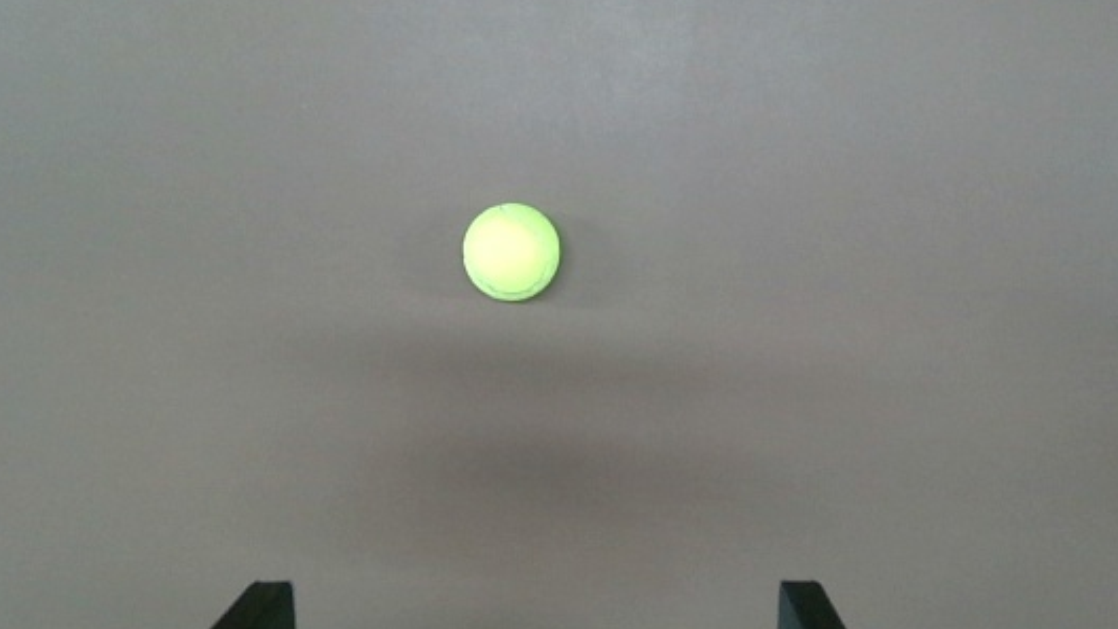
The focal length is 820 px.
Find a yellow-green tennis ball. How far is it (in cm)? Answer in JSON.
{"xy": [511, 244], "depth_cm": 55.1}
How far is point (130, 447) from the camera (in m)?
0.62
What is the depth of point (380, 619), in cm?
63.9
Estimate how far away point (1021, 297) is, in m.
0.59
